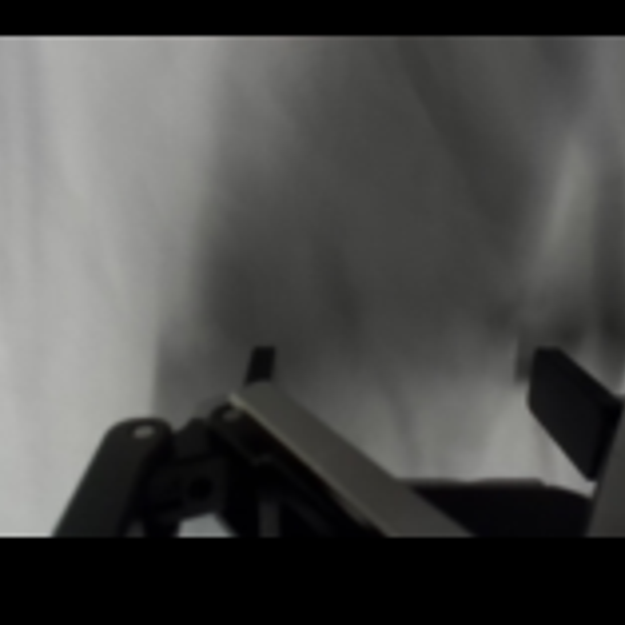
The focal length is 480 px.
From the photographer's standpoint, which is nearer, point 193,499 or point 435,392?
point 193,499

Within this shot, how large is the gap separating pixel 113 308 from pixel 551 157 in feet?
0.479

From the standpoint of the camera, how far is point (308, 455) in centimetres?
8.9

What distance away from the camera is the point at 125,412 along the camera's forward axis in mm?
168

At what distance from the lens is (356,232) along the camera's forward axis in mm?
151

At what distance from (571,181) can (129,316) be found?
0.146m

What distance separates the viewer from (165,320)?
0.159 meters

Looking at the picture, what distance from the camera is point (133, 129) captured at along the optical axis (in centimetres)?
14.2

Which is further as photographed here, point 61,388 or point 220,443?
point 61,388

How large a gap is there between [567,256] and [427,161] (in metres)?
0.055

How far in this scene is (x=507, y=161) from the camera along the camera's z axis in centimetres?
14.5

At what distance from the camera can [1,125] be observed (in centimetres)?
14.2

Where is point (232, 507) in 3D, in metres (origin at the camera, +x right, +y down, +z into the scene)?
(-0.017, 0.041, 0.104)

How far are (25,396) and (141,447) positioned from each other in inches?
3.83

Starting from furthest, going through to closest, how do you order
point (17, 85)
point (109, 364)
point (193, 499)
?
point (109, 364) → point (17, 85) → point (193, 499)

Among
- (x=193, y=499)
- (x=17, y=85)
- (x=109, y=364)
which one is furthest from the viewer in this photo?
(x=109, y=364)

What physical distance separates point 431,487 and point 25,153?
0.480ft

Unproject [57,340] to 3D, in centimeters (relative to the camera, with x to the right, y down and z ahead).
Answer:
(-8.5, 0.9, 16.1)

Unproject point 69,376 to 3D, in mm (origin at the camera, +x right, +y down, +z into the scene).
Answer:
(-83, 22, 164)

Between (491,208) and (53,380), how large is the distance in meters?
0.155

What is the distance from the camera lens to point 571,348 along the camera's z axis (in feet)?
0.532

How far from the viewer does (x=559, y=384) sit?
130 millimetres

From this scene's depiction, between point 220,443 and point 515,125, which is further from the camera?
point 515,125
